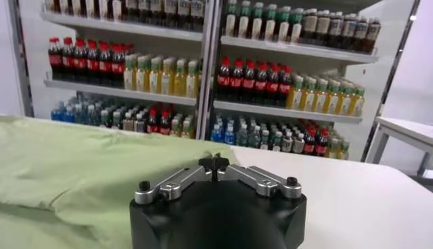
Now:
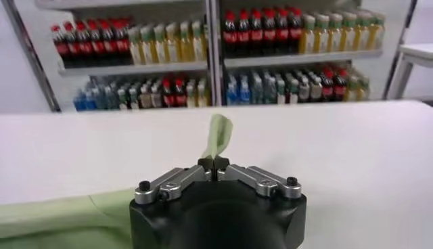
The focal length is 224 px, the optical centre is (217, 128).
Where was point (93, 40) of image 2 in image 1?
[88, 58]
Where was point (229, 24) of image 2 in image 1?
[223, 69]
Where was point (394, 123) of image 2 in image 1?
[372, 186]
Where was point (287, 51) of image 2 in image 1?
[275, 104]
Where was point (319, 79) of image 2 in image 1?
[302, 135]
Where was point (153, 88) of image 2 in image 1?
[138, 115]
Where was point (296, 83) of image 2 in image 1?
[280, 135]
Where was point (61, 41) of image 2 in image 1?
[56, 53]
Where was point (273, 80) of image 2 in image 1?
[258, 128]
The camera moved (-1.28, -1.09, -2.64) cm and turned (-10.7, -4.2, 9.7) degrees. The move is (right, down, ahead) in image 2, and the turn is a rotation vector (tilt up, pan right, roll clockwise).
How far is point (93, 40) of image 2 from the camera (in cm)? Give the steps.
In image 1: (88, 58)
Lens distortion: small
With the camera's turn undone = (88, 58) rotated by (10.7, 4.2, -9.7) degrees = (87, 36)
Disparity in x = 87 - 93 = -6 px, too small to triangulate
Depth by eye: about 124.6 cm
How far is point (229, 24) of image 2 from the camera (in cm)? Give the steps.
In image 1: (223, 69)
Lens distortion: small
With the camera's turn undone = (223, 69) rotated by (10.7, 4.2, -9.7) degrees = (226, 20)
Disparity in y = 20 - 24 = -4 px, too small to triangulate
Depth by eye: about 120.0 cm
